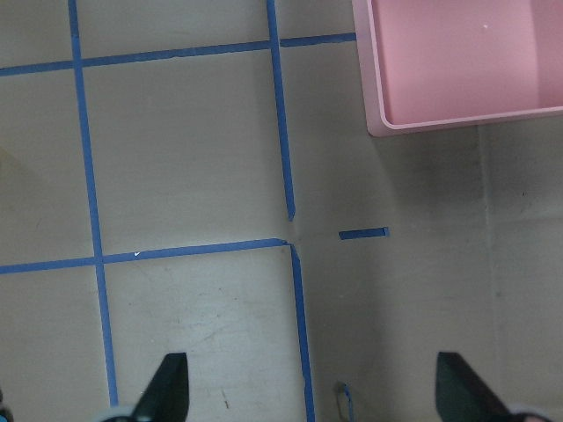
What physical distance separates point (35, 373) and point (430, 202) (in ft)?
1.745

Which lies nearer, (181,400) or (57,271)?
(181,400)

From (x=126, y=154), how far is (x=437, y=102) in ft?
1.258

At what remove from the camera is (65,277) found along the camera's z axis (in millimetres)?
502

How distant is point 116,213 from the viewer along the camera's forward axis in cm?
50.0

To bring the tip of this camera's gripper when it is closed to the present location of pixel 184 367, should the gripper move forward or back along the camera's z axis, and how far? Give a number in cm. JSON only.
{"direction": "back", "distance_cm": 2.1}

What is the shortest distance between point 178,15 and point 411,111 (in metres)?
0.305

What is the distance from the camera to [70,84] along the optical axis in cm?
49.7

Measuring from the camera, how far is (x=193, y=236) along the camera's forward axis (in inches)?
19.72

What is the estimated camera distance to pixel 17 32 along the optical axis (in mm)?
495

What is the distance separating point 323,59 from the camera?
0.495 m

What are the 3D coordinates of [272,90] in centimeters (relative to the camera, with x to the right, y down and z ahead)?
(-1.4, -14.8, 49.7)

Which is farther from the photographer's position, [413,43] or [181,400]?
[413,43]

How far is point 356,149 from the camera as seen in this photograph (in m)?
0.498

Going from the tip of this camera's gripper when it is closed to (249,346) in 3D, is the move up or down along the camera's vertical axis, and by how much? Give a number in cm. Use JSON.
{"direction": "down", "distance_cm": 10.8}

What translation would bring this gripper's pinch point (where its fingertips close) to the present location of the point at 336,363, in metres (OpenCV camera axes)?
(0.053, 0.129, 0.344)

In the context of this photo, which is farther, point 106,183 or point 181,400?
point 106,183

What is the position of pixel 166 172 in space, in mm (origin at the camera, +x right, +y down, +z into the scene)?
(-143, -49, 499)

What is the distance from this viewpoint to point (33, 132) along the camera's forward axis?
498 mm

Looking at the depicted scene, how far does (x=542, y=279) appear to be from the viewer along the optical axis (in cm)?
50.1

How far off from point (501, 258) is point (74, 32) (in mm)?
591

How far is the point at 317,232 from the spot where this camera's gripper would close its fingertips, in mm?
343

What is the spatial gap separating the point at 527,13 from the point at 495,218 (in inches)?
9.85

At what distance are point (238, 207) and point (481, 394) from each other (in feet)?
1.326

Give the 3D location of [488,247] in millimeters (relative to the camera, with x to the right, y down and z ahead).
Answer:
(251, 43, 500)
